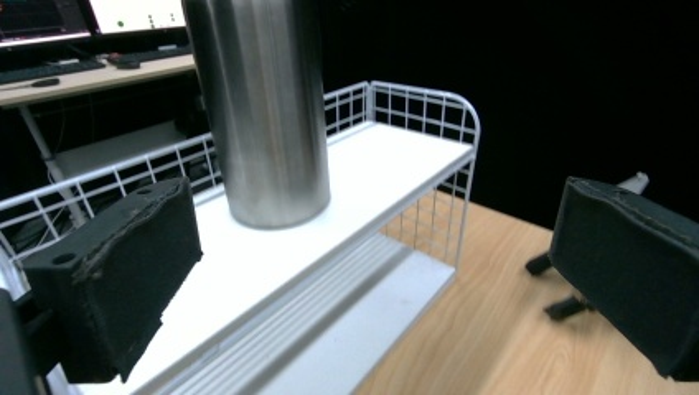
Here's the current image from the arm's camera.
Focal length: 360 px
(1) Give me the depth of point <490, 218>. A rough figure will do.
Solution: Point <490, 218> sits about 634 millimetres away.
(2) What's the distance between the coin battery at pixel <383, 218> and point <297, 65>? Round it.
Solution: I can't spot any coin battery.
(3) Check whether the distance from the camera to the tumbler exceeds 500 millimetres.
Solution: nope
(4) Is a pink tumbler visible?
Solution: nope
